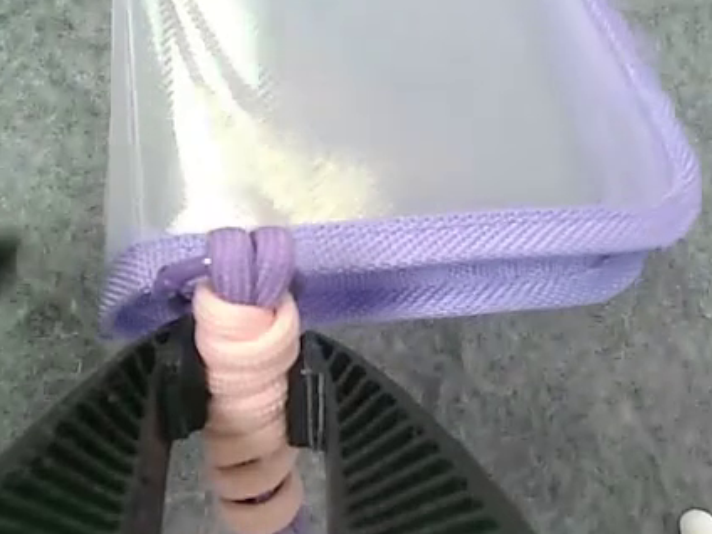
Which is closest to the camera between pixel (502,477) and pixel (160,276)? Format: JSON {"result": "pixel (160,276)"}
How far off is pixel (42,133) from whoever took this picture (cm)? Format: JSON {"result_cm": 23.2}
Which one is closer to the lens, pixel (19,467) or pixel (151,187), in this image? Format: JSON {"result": "pixel (19,467)"}
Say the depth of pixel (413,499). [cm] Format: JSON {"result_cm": 9.1}
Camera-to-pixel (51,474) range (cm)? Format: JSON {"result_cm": 8.8}
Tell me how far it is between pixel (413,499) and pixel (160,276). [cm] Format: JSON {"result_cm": 6.1}
